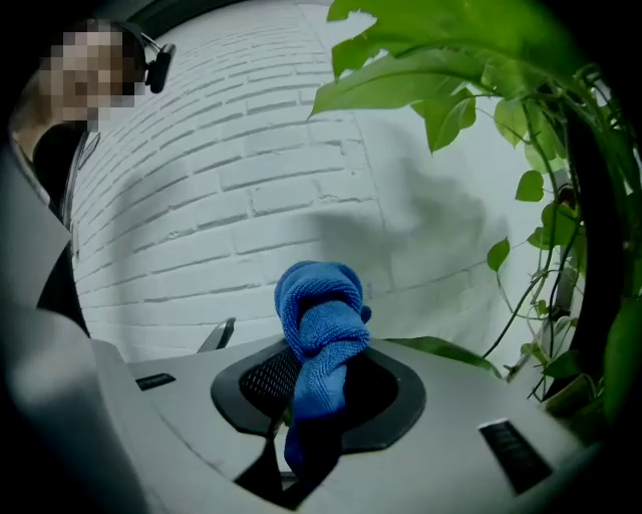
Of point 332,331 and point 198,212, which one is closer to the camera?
point 332,331

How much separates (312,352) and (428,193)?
0.405 m

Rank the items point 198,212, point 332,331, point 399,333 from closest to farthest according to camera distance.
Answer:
point 332,331, point 198,212, point 399,333

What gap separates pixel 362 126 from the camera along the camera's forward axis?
0.286 m

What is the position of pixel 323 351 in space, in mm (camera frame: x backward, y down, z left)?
(-69, 48, -1)

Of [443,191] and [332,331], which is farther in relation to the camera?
[443,191]

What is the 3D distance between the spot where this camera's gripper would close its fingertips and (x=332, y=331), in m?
0.041

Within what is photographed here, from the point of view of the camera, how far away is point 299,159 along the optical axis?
0.279m

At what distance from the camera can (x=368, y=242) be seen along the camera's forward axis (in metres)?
0.300

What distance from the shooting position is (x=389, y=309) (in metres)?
0.314

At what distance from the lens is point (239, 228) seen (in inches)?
10.87

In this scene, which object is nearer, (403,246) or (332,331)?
(332,331)

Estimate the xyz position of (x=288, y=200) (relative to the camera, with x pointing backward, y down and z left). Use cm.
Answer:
(-28.2, -10.9, 6.6)

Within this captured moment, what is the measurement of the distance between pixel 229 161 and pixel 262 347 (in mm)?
360

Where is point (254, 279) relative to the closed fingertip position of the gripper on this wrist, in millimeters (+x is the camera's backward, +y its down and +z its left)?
(-178, -6, 128)

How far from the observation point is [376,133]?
289 millimetres

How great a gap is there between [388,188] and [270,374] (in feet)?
1.168

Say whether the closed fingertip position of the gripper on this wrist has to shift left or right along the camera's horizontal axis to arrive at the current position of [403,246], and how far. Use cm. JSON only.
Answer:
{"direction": "right", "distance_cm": 18.4}

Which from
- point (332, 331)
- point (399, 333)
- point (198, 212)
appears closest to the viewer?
point (332, 331)

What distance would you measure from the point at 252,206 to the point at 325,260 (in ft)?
0.592

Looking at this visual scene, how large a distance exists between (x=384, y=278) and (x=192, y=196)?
18.04 inches

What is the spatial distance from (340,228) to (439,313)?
0.349 m

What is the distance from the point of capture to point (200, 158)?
0.256 m

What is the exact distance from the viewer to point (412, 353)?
0.213ft

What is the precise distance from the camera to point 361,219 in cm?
29.6

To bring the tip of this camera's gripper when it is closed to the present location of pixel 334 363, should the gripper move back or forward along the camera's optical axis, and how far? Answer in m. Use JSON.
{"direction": "back", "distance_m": 0.041}

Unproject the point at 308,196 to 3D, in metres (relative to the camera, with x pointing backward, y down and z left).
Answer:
(-0.285, -0.117, 0.027)
